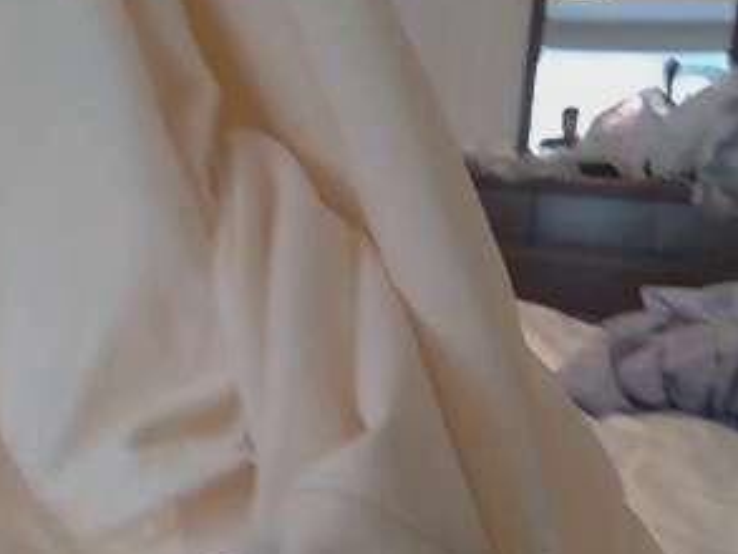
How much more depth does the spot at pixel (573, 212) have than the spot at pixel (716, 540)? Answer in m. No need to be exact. 2.44
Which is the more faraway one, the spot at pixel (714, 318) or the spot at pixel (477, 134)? spot at pixel (477, 134)
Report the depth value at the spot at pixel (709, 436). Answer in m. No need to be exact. 0.86
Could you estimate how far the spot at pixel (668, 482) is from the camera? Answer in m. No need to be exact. 0.69
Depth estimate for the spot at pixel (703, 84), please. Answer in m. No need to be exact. 3.07
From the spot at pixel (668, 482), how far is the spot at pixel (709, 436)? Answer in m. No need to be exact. 0.20
